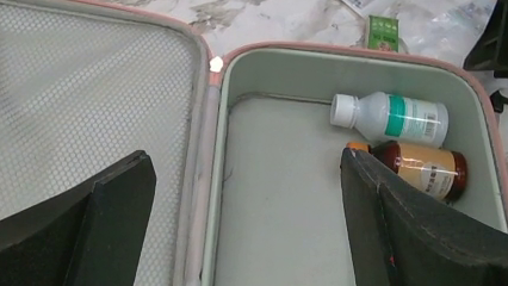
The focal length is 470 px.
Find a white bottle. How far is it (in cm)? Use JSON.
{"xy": [382, 116], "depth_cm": 40.7}
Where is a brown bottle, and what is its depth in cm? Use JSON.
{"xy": [435, 172], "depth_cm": 38.5}
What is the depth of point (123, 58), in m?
0.343
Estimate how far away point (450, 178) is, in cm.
38.5
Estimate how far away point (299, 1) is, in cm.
52.8
